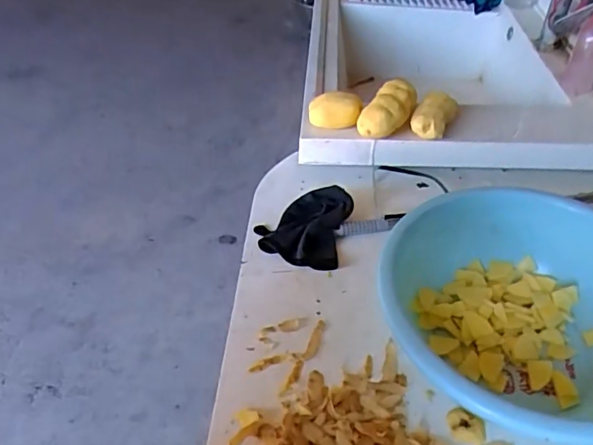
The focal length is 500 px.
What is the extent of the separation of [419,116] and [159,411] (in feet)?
3.655

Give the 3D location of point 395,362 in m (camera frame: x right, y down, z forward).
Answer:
(0.121, 0.170, 0.606)

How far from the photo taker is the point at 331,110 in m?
0.826

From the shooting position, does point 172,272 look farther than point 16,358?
Yes

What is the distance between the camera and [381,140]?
810 millimetres

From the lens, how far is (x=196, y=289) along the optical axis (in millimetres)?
1756

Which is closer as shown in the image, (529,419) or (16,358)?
(529,419)

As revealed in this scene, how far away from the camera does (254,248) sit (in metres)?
0.759

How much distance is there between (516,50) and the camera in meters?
1.289

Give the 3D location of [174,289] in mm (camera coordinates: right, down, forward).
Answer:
(-423, 233, 1756)

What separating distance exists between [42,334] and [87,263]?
0.323m

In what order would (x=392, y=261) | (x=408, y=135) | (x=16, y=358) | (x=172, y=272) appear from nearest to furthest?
(x=392, y=261) → (x=408, y=135) → (x=16, y=358) → (x=172, y=272)

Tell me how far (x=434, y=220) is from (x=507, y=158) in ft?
0.919

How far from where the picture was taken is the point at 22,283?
1.829m

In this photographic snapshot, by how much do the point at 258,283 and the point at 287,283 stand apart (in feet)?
0.140

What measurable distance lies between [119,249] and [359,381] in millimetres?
1535

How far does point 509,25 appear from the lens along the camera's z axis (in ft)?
4.140

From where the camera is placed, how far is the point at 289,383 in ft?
1.945

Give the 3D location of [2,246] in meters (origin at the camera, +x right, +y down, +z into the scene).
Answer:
(-1.138, 0.095, 1.972)

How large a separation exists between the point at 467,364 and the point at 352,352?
0.451 ft

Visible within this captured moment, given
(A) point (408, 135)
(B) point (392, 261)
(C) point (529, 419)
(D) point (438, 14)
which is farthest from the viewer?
(D) point (438, 14)

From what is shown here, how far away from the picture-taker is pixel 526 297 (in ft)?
2.150
